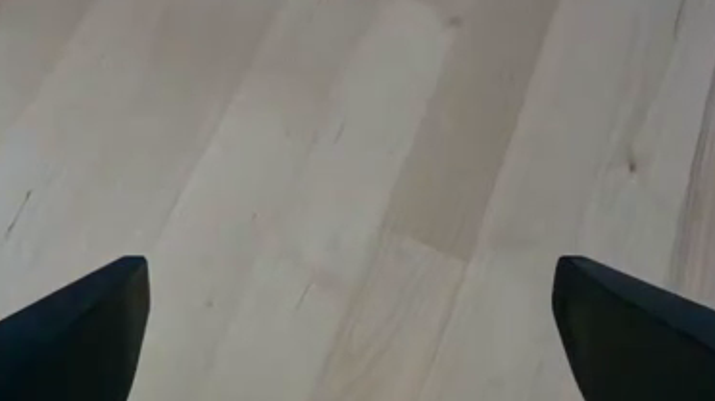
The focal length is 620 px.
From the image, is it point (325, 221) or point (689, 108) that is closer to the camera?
point (325, 221)

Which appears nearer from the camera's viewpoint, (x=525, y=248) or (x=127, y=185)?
(x=127, y=185)

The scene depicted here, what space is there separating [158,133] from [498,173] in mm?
175

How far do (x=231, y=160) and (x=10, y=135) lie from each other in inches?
4.38

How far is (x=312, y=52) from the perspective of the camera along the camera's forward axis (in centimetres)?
33.1

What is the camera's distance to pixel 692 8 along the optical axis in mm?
379

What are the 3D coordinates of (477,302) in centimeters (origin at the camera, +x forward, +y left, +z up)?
(30.9, -5.6, -4.9)

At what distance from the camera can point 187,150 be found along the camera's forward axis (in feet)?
1.00

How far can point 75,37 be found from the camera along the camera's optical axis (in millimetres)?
311

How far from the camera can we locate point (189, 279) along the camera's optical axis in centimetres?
28.8

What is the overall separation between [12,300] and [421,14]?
0.843ft

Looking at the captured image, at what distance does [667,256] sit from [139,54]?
0.29m

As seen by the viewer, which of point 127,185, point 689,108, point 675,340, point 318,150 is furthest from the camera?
point 689,108

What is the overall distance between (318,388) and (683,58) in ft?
0.90

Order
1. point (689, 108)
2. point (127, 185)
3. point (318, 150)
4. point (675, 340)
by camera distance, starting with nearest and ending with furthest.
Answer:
point (675, 340)
point (127, 185)
point (318, 150)
point (689, 108)

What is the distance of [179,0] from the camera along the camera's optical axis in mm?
326

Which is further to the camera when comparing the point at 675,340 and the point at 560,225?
the point at 560,225

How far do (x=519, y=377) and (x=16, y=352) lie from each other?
269 millimetres

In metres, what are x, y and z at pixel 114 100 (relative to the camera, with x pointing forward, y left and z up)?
(0.305, 0.125, 0.051)

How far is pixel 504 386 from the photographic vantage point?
300 millimetres

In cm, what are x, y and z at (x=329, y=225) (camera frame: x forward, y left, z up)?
(30.7, 1.5, -1.2)

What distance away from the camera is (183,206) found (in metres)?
0.30

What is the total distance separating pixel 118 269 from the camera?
96 millimetres
